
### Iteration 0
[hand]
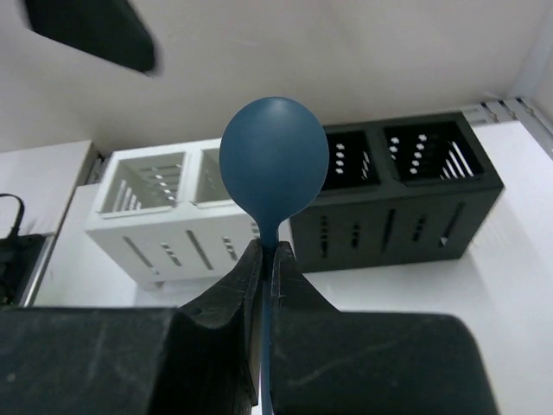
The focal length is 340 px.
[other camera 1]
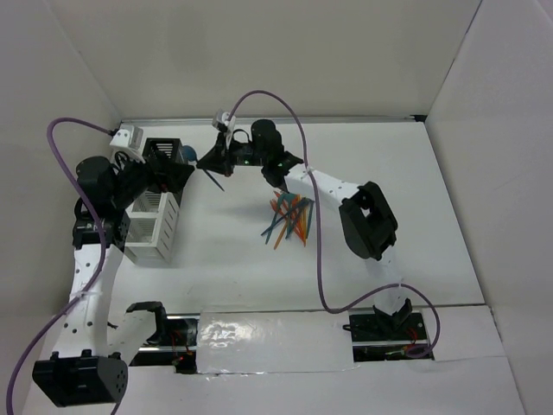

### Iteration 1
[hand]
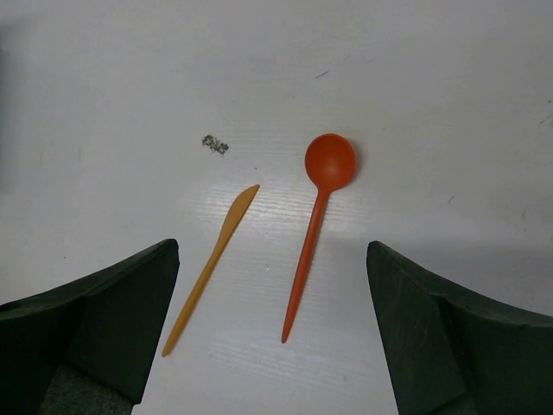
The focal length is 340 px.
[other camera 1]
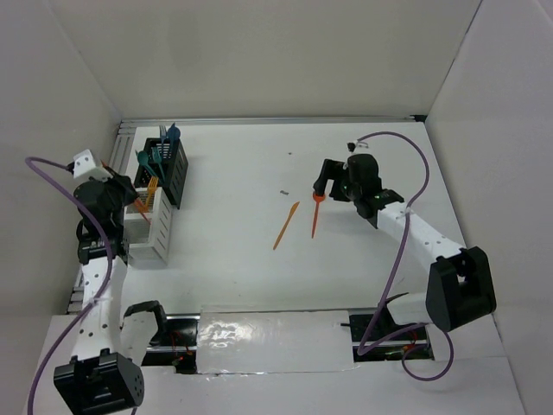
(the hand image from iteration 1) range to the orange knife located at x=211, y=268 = 310 mm
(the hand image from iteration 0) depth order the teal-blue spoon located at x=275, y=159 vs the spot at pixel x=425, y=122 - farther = the spot at pixel x=425, y=122
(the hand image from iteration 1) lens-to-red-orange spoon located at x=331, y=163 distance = 268 mm
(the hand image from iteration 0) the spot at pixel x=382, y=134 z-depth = 338 mm
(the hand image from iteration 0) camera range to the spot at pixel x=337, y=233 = 333 mm
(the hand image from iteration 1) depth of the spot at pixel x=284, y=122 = 293 mm
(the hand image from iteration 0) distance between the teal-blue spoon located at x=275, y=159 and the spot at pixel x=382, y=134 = 250 mm
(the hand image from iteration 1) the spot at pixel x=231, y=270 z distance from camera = 305 mm
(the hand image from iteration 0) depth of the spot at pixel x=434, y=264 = 387 mm
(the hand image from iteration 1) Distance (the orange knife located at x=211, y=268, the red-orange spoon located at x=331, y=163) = 144 mm
